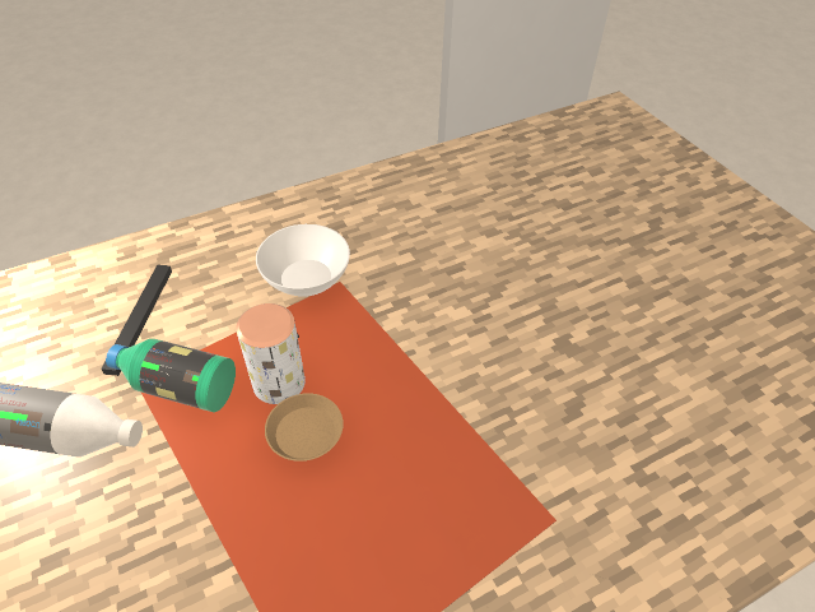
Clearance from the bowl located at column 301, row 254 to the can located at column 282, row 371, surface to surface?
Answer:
about 9 cm
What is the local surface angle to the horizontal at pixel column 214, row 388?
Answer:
about 88 deg
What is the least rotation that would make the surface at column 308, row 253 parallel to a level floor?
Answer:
about 48 deg
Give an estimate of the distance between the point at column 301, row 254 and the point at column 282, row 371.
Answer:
about 26 cm
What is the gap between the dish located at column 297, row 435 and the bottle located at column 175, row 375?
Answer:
about 7 cm
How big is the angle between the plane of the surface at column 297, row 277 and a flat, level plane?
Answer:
about 0 deg
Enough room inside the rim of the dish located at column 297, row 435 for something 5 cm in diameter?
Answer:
yes
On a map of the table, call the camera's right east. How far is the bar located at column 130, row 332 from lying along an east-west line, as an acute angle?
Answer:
about 83 deg
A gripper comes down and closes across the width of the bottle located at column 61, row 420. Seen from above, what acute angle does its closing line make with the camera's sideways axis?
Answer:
about 82 deg
